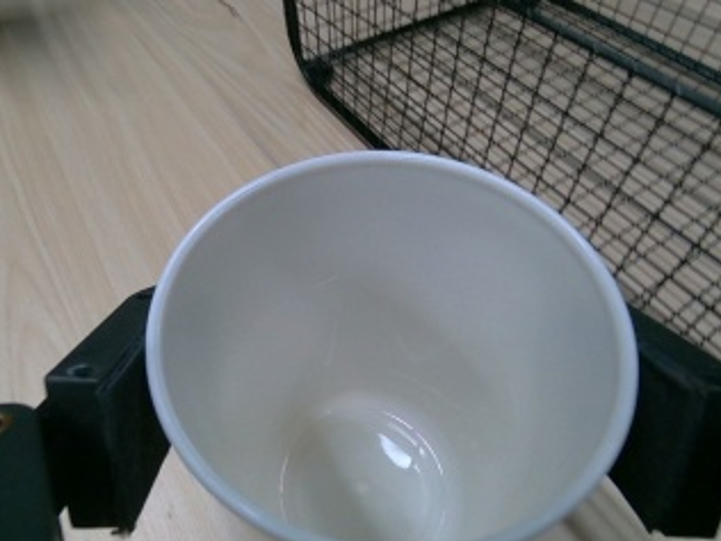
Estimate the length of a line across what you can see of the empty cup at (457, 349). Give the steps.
True span ≈ 6.6 cm
Edge pixels: (147, 349), (635, 349)
Apparent span = 635 - 147 = 488 px
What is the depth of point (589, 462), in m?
0.06
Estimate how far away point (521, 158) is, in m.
0.26
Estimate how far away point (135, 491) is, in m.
0.07
